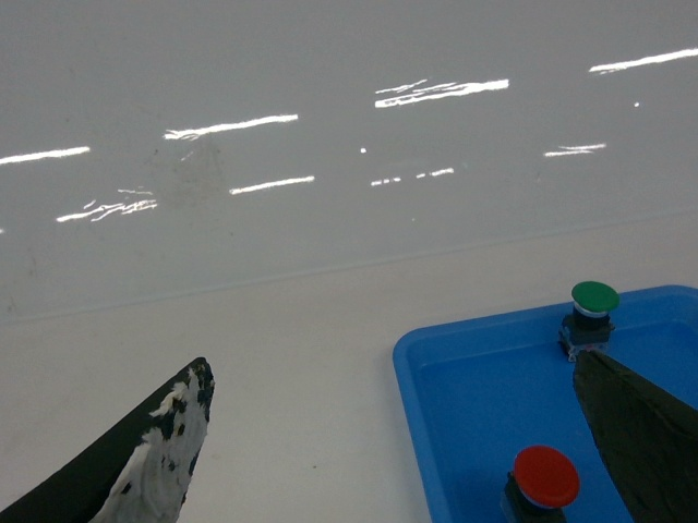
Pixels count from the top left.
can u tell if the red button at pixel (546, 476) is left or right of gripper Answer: right
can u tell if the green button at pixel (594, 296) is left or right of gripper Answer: right
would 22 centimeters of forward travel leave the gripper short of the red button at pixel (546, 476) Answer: no
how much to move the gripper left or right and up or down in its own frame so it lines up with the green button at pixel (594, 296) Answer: right: 20.3 centimeters, then down: 14.8 centimeters
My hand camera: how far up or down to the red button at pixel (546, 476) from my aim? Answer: down: 17.6 centimeters
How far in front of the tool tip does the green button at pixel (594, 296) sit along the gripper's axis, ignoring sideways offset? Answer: 24.8 centimeters
